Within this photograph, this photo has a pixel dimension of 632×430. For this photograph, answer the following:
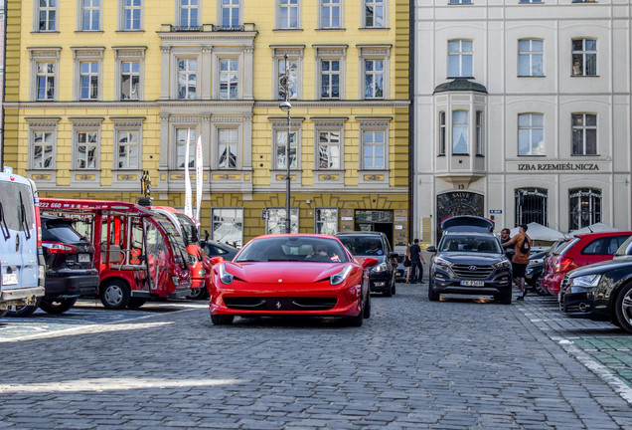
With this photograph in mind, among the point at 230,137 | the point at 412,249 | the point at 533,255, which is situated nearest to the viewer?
the point at 533,255

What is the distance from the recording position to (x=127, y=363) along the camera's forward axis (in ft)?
29.9

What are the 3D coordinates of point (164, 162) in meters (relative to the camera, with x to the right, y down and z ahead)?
(-7.23, -2.49, 44.81)

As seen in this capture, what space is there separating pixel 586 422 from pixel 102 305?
16.1m

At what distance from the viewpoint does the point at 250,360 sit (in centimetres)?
931

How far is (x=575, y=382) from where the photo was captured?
841cm

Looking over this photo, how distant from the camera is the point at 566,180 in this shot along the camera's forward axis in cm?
4384

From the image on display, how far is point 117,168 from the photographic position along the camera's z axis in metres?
45.4

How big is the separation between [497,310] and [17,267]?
10570 mm

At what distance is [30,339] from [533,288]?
20.2m

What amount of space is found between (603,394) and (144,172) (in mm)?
35376

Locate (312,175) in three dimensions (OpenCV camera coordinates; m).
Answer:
(-0.17, -1.86, 44.62)

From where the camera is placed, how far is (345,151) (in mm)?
44375

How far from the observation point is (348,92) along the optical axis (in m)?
44.5

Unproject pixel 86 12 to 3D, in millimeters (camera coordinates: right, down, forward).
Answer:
(-11249, -9932, 46156)

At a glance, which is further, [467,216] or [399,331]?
[467,216]

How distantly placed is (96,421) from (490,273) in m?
17.0

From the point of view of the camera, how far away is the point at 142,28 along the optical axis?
149 ft

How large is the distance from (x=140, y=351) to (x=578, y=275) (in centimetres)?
664

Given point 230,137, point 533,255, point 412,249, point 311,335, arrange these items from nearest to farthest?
1. point 311,335
2. point 533,255
3. point 412,249
4. point 230,137

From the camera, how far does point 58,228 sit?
676 inches

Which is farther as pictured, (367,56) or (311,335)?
(367,56)

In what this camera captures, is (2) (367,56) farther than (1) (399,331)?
Yes
